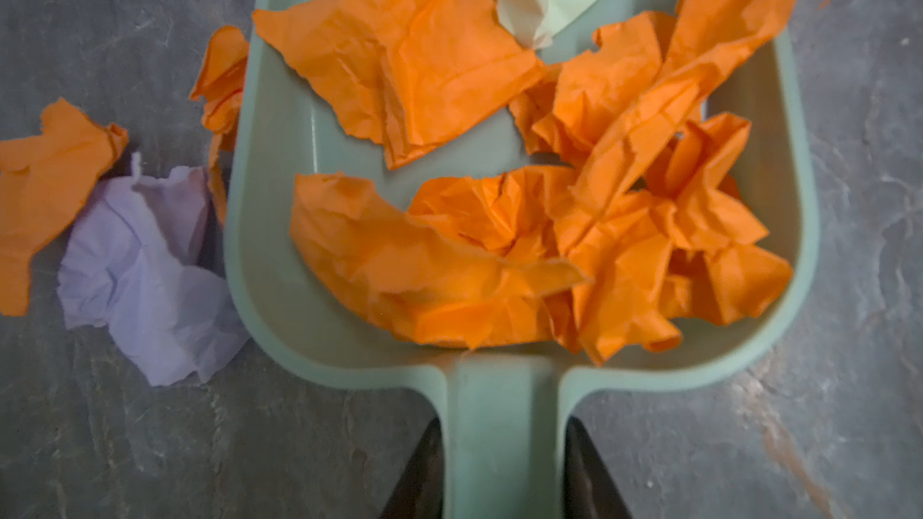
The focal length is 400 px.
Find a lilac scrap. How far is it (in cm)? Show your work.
Location: (134, 286)
Endpoints: (115, 177), (172, 383)
Apparent size = sqrt((172 - 115)**2 + (383 - 177)**2) = 214 px
True size ~ 6.4 cm
Distance from the camera = focal length * true size / apparent size = 400 * 6.4 / 214 = 12.0 cm
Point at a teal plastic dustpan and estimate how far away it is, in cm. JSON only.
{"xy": [505, 399], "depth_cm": 8.6}
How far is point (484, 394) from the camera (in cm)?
8.6
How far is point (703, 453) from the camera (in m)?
0.112
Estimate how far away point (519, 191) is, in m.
0.110
